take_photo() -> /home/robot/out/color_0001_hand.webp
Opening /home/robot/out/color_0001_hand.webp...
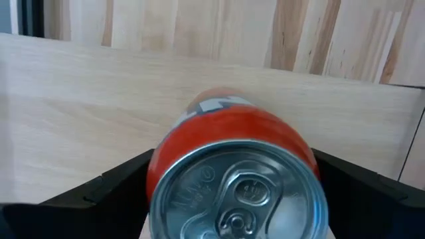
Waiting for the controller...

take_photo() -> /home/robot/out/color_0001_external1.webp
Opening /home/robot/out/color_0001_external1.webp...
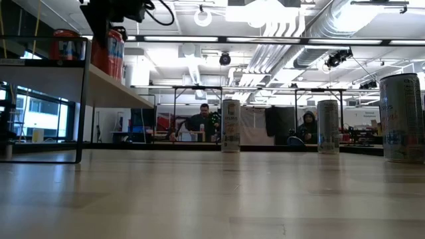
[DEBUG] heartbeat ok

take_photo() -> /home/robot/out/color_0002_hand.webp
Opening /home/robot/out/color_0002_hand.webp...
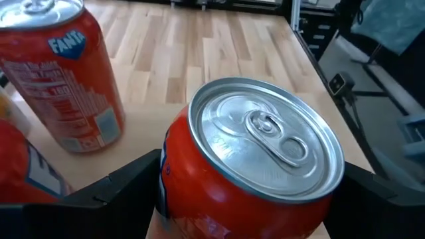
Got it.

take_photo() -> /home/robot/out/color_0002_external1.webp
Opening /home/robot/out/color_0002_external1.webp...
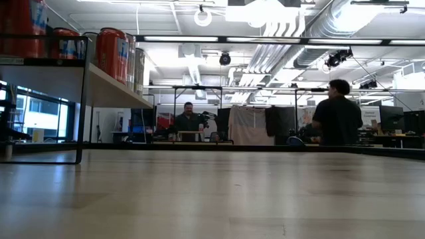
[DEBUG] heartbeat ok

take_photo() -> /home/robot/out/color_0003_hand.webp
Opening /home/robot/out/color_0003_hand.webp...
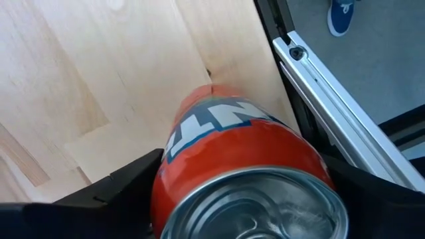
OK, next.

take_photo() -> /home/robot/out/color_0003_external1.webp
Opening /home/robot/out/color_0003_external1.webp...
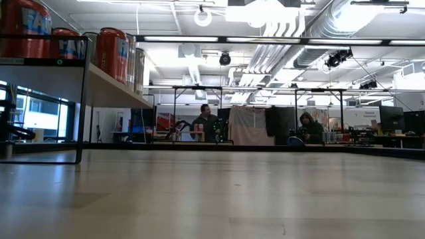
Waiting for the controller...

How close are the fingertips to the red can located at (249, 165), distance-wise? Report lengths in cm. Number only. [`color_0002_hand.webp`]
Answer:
3.9
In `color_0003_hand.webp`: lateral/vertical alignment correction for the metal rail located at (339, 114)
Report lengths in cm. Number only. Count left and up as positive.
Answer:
-7.0, 1.3
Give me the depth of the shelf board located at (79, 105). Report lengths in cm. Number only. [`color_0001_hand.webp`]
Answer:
18.0
